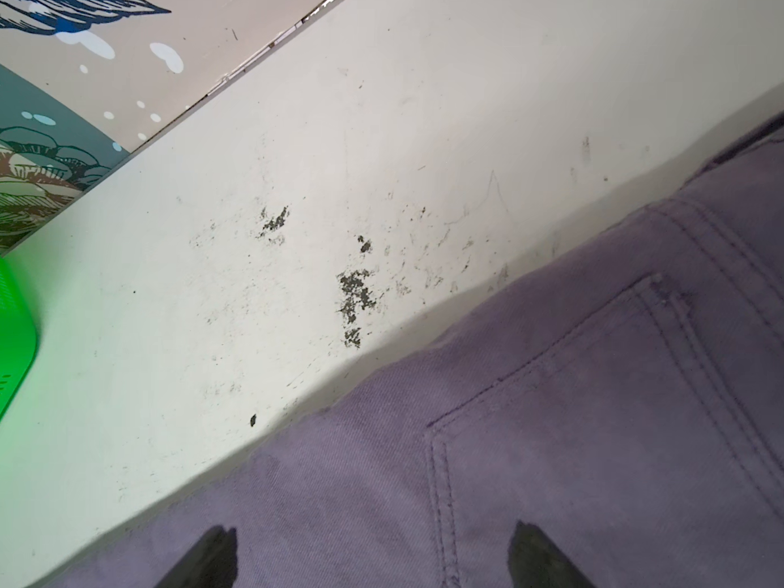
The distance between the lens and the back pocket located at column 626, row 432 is 15.4 cm.
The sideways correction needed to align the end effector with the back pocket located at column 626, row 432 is 10.4 cm to the right.
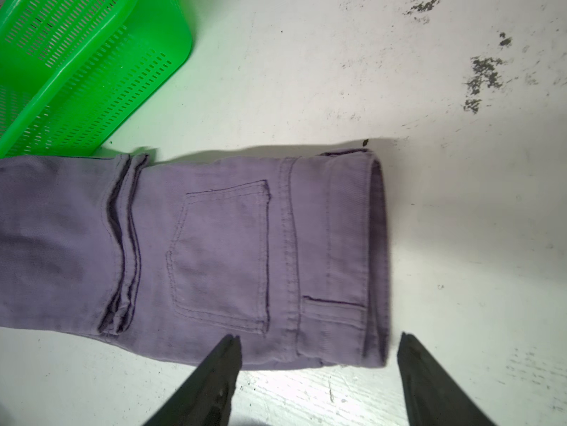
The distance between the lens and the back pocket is 22.7 cm.
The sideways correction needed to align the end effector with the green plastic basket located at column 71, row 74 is 27.1 cm to the left.
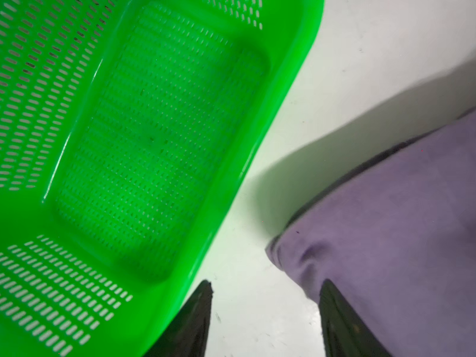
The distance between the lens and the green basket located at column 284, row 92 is 13.5 cm.
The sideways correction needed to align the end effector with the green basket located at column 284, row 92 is 1.5 cm to the right.
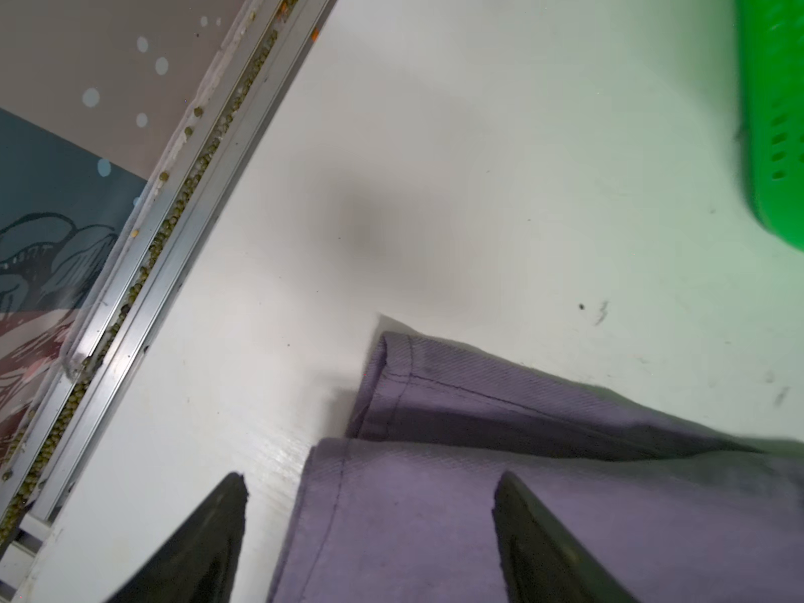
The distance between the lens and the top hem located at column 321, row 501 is 14.0 cm.
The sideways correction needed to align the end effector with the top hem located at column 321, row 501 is 1.8 cm to the left.
